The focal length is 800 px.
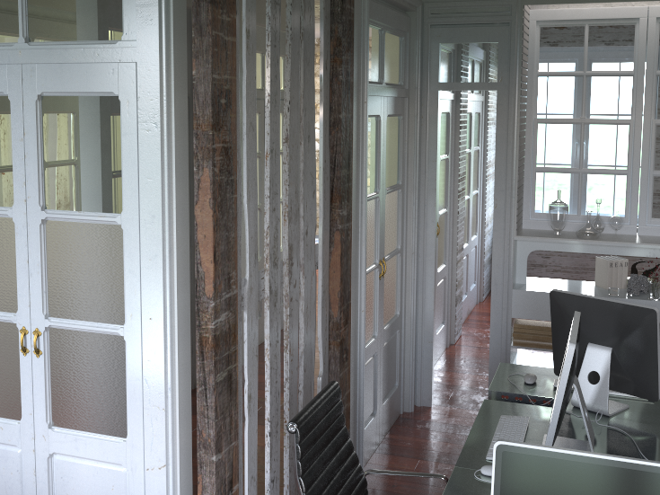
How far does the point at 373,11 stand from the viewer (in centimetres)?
416

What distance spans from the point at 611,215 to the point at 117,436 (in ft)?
11.5

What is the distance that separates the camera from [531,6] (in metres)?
5.18

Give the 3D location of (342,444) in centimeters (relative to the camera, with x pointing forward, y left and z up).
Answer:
(293, -5, -71)

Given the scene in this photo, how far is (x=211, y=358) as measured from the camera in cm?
263

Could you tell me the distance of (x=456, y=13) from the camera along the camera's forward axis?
499 cm

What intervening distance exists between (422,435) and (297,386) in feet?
5.84

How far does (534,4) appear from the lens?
4.83 m

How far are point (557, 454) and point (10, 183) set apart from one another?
231 centimetres

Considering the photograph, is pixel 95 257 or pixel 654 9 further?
pixel 654 9

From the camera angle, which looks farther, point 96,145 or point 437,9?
point 437,9

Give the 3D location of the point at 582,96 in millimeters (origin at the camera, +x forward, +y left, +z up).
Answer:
(5159, -1657, 990)

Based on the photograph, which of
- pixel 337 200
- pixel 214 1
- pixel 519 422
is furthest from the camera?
pixel 337 200

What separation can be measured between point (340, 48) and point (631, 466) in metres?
2.35

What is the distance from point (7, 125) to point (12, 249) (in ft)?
1.62

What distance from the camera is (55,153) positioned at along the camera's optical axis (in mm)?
3057

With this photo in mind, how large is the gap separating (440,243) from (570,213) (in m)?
1.31

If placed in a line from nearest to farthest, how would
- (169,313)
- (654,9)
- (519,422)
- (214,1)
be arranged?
(214,1) → (169,313) → (519,422) → (654,9)

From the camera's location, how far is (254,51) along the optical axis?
2.85 meters

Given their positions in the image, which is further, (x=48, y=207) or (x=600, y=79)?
(x=600, y=79)

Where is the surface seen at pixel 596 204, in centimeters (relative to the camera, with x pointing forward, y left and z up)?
(525, -177, 29)

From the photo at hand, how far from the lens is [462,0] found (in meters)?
4.96

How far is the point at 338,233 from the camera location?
3.78m
